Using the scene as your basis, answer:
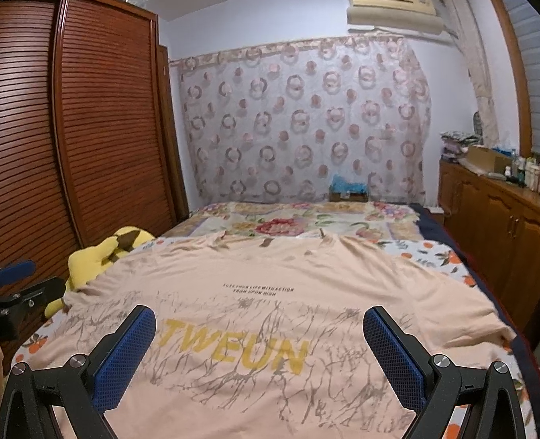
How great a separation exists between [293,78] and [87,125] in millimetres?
1622

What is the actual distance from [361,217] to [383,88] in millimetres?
1296

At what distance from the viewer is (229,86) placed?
6.492 ft

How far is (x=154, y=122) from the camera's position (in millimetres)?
1239

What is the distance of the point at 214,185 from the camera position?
233.5 cm

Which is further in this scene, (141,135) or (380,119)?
(380,119)

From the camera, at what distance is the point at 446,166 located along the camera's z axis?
166.0 centimetres

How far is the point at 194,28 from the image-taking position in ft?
6.054

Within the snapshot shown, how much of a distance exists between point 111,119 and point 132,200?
1.353 ft

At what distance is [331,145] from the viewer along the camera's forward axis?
1.984 m

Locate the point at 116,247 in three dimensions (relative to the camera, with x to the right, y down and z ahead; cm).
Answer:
(-44.9, 7.6, 64.6)

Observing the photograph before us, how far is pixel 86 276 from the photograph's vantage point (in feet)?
1.645

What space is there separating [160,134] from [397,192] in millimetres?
1796

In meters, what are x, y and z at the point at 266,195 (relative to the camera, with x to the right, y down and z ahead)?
(-0.031, -0.207, 2.225)

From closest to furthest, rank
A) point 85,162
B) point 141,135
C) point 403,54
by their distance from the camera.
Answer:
point 85,162
point 141,135
point 403,54

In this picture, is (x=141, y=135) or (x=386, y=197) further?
(x=386, y=197)

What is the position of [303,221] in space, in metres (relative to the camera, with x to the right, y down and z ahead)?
(0.158, 0.011, 1.186)

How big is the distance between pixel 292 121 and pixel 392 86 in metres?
0.917

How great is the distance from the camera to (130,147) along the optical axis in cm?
106.9

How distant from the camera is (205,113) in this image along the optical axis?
2.111m

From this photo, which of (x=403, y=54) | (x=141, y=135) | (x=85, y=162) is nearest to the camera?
(x=85, y=162)

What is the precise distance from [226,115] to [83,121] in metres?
1.468

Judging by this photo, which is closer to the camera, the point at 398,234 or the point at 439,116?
the point at 398,234
